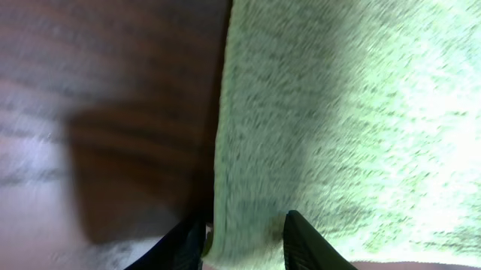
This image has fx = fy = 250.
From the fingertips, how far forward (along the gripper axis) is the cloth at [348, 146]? Approx. 0.023 m.
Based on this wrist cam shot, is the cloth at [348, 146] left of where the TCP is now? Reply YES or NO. NO
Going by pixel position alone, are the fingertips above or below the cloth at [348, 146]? Below.
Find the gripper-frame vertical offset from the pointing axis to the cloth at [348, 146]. 0.021 m up.
